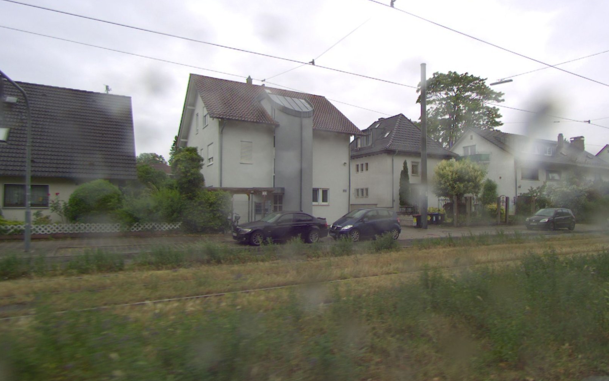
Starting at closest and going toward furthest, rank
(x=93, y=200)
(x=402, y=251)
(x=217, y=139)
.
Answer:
(x=402, y=251) < (x=93, y=200) < (x=217, y=139)

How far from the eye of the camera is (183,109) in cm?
3225

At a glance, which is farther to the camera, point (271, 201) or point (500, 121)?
point (500, 121)

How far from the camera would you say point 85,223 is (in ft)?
56.2

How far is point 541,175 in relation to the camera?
136 ft

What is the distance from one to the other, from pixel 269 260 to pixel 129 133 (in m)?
18.9

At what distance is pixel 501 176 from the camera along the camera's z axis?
40055 mm

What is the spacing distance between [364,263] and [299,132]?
1808 cm

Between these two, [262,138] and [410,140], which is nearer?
[262,138]

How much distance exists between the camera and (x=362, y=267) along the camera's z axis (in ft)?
28.1

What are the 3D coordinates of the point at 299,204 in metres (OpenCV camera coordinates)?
(-0.31, 0.91, 25.69)

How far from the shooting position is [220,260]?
1000cm

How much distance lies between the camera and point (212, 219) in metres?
19.4

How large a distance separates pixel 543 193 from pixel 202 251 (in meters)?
43.2

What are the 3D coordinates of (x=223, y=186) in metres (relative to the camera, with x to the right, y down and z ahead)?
(-4.46, -0.22, 20.77)

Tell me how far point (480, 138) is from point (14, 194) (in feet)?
139

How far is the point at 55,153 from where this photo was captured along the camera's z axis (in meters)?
21.3

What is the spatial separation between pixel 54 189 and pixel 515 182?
40.7 m

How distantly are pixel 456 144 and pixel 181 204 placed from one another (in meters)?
36.9

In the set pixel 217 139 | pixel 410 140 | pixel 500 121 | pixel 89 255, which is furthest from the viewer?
pixel 500 121

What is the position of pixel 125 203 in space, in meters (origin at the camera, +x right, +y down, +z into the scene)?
(-8.63, 0.61, 18.43)

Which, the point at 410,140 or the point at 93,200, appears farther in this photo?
the point at 410,140

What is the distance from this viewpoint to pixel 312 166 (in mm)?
28163
